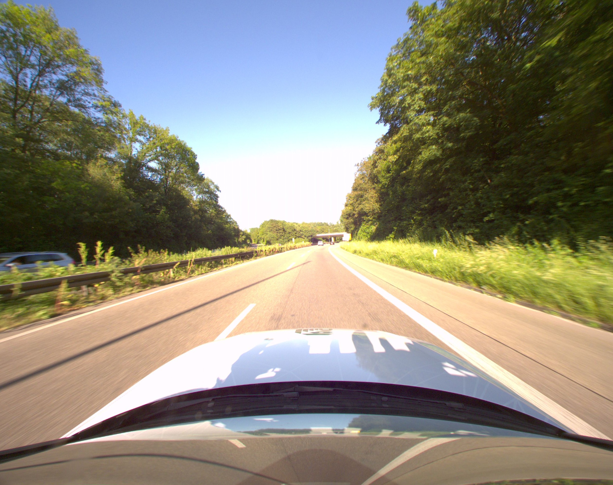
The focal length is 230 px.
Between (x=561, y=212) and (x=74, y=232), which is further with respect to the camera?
(x=74, y=232)

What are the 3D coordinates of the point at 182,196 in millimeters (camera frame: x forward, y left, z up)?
(51032, 28618, 9779)

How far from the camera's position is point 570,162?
8.09 m

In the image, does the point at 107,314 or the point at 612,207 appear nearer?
the point at 107,314

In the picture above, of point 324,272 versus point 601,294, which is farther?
point 324,272

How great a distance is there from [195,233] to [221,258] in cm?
4151

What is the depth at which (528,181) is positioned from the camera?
950cm

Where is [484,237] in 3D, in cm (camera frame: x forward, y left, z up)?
(1225, -929, 18)

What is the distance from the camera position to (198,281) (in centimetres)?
935

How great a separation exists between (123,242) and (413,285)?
3427 centimetres

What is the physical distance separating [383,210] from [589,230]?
24.3 m

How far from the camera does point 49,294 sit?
6011 millimetres

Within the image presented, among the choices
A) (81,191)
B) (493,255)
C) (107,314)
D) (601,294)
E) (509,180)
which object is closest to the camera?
(601,294)

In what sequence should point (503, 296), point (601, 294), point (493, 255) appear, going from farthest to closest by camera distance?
point (493, 255), point (503, 296), point (601, 294)

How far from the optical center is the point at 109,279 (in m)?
6.97

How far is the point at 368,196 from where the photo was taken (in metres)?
38.2

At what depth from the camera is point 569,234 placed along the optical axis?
8.06m

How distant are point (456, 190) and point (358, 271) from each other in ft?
26.9

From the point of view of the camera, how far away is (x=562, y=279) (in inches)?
195

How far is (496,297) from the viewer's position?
20.0ft

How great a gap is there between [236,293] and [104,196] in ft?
84.8

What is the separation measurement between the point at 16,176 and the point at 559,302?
30.0 metres

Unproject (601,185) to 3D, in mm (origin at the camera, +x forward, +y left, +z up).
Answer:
(7128, -9026, 1713)
